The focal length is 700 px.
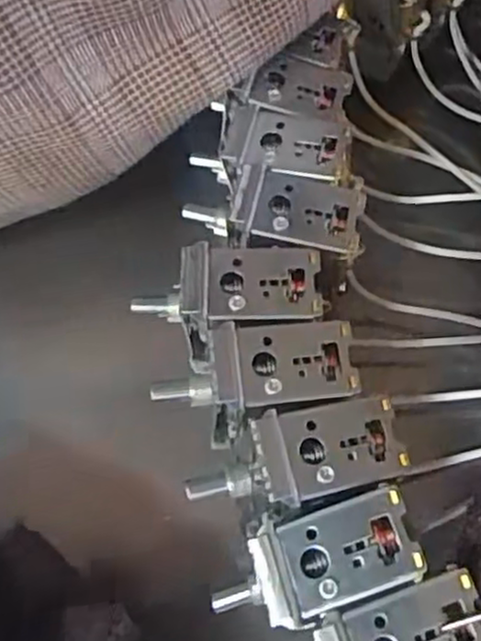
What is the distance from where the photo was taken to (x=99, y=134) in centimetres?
20.9

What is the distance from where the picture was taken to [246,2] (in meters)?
0.20

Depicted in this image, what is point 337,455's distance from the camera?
17.4 cm

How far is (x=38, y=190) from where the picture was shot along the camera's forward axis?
227mm

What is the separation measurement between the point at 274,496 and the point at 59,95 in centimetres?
12.0

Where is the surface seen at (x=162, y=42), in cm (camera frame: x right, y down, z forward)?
(-2.2, -8.0, 20.3)

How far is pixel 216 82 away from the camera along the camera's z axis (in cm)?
21.2

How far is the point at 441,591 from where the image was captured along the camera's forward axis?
6.25 inches

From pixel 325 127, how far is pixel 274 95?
19 mm

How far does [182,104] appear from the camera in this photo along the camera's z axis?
212mm

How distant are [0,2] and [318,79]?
98 mm

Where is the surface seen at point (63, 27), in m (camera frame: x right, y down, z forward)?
(-0.045, -0.076, 0.186)

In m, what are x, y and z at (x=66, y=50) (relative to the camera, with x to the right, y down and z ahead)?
(-0.045, -0.072, 0.191)

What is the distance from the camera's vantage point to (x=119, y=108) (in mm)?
206

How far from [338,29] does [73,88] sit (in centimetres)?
9.4

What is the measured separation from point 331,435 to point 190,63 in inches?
4.55

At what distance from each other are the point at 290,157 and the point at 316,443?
8.9 centimetres

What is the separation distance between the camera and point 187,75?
0.21 metres
